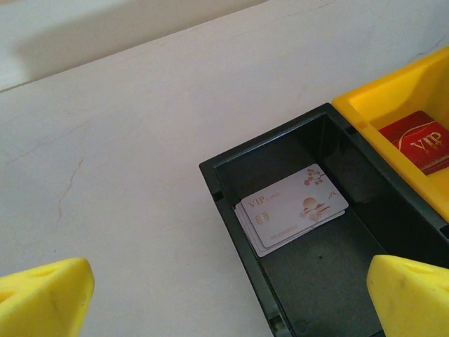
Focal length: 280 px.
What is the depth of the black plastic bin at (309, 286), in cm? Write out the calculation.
Physical size ≈ 15.6 cm
Opposite edges: (286, 123), (373, 305)
Size in the image = sqrt((373 - 286)^2 + (305 - 123)^2) = 202 px
Depth = focal length * physical size / size in the image = 280 * 15.6 / 202 = 21.6 cm
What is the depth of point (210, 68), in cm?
40.8
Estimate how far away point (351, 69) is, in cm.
34.8
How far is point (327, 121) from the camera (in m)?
0.223
